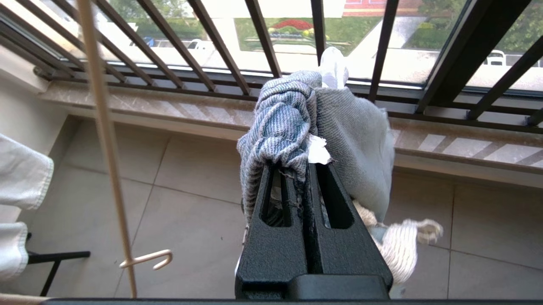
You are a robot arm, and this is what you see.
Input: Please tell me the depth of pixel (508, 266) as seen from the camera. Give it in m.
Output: 0.855 m.
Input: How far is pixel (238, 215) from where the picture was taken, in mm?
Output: 1098 mm.
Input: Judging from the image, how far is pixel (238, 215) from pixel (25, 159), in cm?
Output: 69.7 cm.
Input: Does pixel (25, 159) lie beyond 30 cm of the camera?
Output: Yes.
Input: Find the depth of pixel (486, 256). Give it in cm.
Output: 87.6 cm.
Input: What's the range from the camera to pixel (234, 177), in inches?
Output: 45.1 in.
